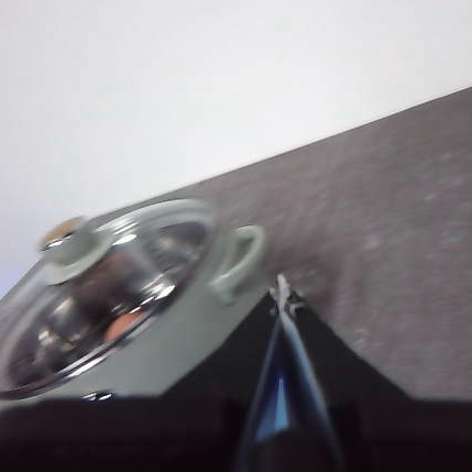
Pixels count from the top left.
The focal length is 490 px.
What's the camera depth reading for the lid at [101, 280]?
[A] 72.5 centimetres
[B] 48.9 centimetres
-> [B] 48.9 centimetres
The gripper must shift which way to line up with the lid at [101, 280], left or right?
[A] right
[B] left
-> [B] left
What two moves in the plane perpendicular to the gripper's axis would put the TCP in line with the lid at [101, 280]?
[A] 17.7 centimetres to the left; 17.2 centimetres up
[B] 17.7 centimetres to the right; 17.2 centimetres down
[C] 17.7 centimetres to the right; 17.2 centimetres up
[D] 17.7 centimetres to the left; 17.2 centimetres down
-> [D] 17.7 centimetres to the left; 17.2 centimetres down
